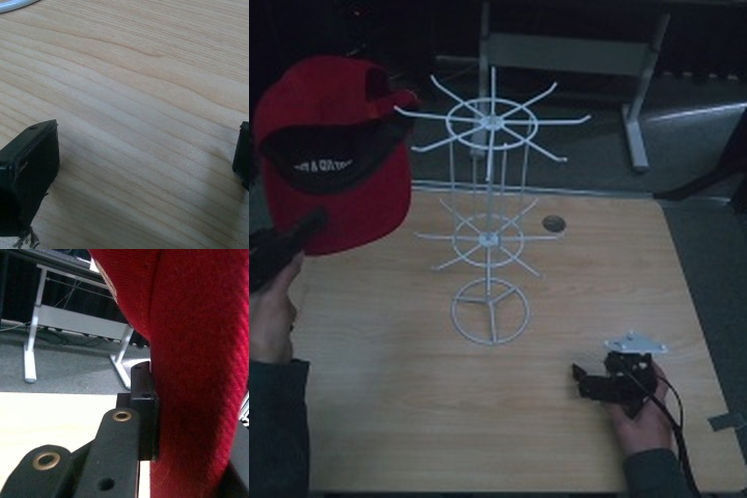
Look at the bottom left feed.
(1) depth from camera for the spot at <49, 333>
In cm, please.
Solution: 210.9
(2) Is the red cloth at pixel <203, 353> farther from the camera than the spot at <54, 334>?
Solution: No.
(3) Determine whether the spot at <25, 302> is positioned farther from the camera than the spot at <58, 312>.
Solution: Yes.
